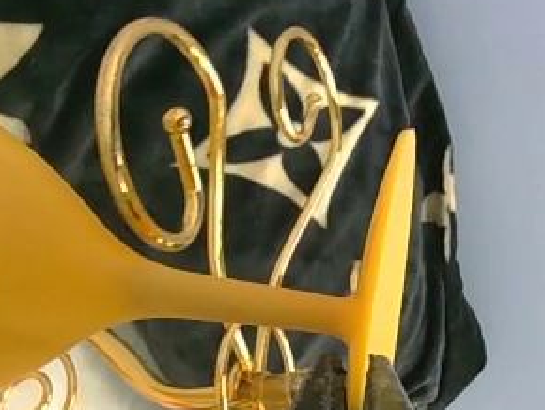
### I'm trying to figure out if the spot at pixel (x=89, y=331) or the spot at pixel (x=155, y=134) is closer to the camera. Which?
spot at pixel (x=89, y=331)

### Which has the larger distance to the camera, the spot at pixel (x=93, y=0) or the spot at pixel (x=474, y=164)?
spot at pixel (x=474, y=164)

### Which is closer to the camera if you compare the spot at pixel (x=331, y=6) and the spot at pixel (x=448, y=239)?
spot at pixel (x=331, y=6)

